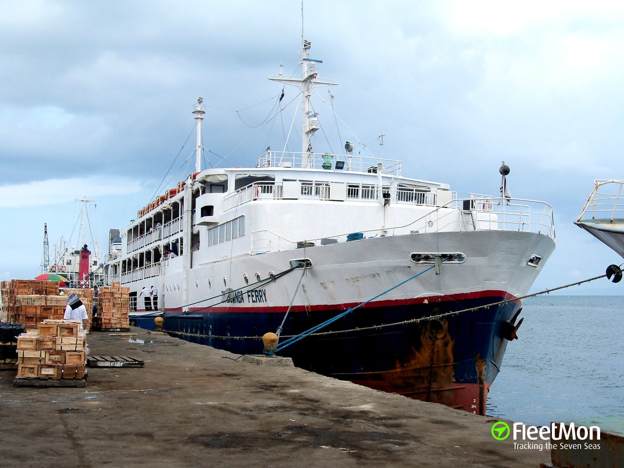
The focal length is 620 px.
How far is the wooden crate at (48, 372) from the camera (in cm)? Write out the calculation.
Edges: (38, 371), (62, 371)
Actual span ≈ 37.1 cm
Apparent span = 62 − 38 = 24 px
Distance = focal length × actual span / apparent span = 620 × 37.1 / 24 = 958.4 cm
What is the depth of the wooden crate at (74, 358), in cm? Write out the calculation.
Edges: (64, 357), (85, 357)
Actual span ≈ 32.3 cm
Apparent span = 85 − 64 = 21 px
Distance = focal length × actual span / apparent span = 620 × 32.3 / 21 = 953.6 cm
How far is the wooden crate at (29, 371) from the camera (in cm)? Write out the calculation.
Edges: (17, 370), (38, 371)
Actual span ≈ 32.4 cm
Apparent span = √((38 − 17)² + (371 − 370)²) = 21 px
Distance = focal length × actual span / apparent span = 620 × 32.4 / 21 = 956.6 cm
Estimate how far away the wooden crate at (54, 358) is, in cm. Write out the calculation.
Edges: (41, 357), (64, 357)
Actual span ≈ 37.1 cm
Apparent span = 64 − 41 = 23 px
Distance = focal length × actual span / apparent span = 620 × 37.1 / 23 = 1000.1 cm
